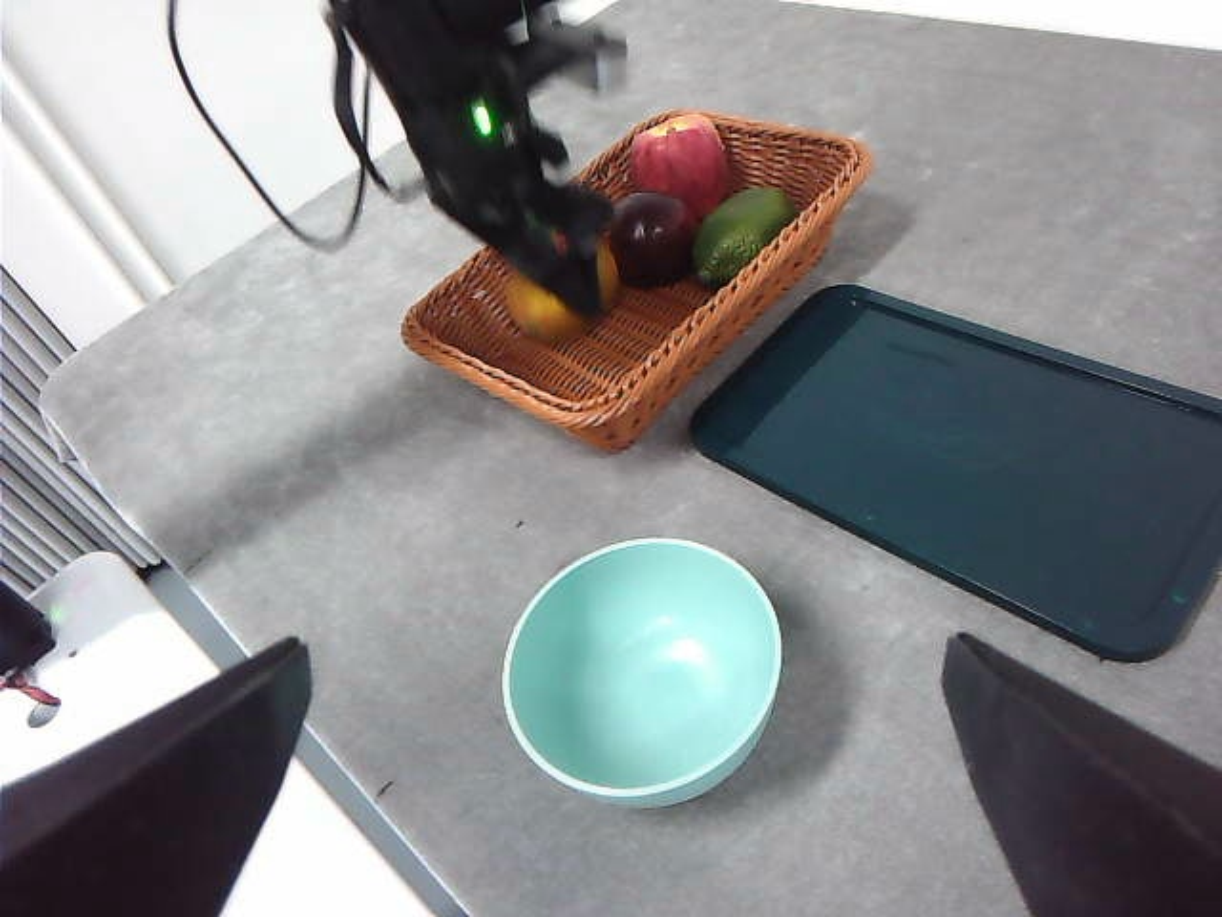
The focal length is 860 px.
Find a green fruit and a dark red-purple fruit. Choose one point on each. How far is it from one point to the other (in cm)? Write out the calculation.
Green fruit: pixel (736, 228), depth: about 53.8 cm
Dark red-purple fruit: pixel (655, 232), depth: about 55.9 cm
Gap in the image plane: about 4.9 cm
Depth gap = 55.9 - 53.8 = 2.1 cm
Straight-line distance = sqrt(gap in the image plane^2 + depth gap^2) = sqrt(4.9^2 + 2.1^2) = 5.3 cm
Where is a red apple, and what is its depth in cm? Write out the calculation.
Pixel: (678, 159)
Edge pixels: (641, 190), (728, 151)
Size in the image = sqrt((728 - 641)^2 + (190 - 151)^2) = 95 px
Real size: about 6.6 cm
Depth = focal length * real size / size in the image = 860 * 6.6 / 95 = 59.7 cm
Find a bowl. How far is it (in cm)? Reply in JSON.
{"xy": [642, 667], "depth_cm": 41.3}
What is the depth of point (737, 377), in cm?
53.4
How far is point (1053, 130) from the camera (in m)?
0.632
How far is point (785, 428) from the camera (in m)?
0.497
